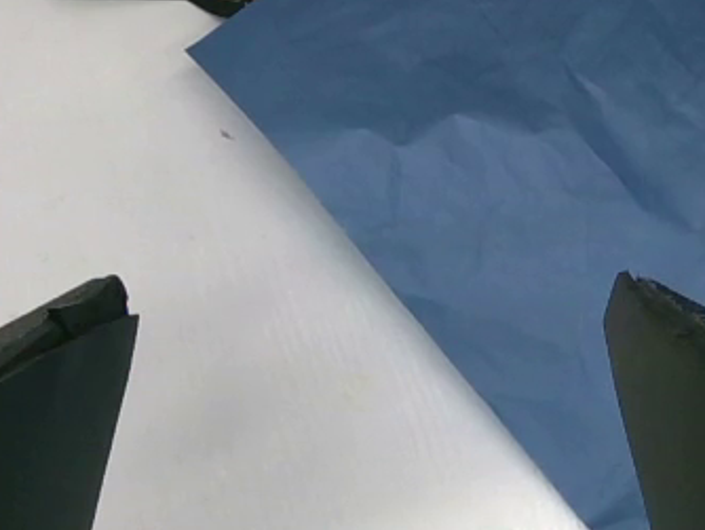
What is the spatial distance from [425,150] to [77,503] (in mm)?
259

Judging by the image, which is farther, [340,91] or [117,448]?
[117,448]

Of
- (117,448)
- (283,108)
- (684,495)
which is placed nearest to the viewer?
(684,495)

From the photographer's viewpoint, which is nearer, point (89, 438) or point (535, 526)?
point (89, 438)

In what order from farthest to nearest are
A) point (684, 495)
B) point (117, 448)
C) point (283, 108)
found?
point (117, 448)
point (283, 108)
point (684, 495)

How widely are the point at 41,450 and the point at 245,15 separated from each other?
0.296 m

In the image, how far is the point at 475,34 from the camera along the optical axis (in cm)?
37.3

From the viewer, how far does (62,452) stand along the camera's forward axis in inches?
4.71

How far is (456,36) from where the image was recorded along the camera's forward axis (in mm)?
373

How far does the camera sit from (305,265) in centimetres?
38.6

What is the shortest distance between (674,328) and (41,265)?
34.1 centimetres

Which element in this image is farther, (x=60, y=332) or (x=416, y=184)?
(x=416, y=184)

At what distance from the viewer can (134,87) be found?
39.8 cm

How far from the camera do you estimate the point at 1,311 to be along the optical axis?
1.306 ft

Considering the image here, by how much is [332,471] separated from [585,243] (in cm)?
15.2

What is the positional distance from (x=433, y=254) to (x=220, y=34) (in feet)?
0.451

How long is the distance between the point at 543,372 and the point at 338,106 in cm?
14.6

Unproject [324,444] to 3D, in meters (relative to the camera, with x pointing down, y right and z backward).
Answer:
(0.080, -0.013, -0.381)

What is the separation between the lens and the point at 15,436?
0.104 metres

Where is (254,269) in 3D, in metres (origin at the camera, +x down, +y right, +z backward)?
(0.001, -0.045, -0.388)

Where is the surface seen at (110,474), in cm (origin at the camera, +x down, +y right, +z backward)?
(9.5, -11.0, -38.9)

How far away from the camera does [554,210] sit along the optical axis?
0.365 metres

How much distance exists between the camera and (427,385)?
37.8 centimetres
